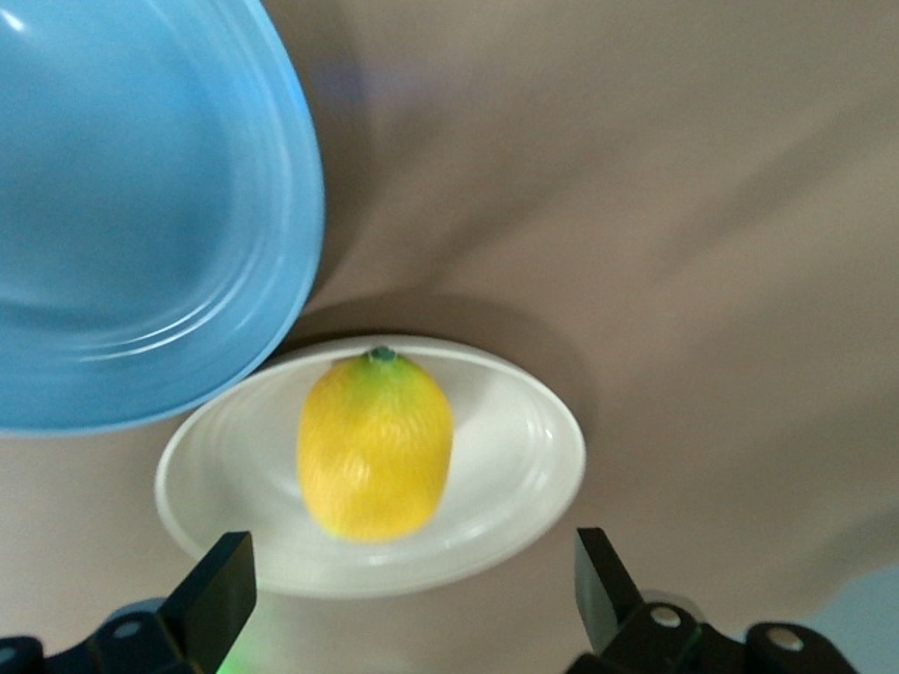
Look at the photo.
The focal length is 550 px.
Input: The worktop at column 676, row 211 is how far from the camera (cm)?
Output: 21.5
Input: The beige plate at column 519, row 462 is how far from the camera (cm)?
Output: 28.9
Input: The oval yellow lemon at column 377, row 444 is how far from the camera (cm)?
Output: 20.5
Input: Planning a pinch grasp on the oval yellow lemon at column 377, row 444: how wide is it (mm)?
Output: 63
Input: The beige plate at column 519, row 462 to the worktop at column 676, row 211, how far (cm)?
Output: 14.8
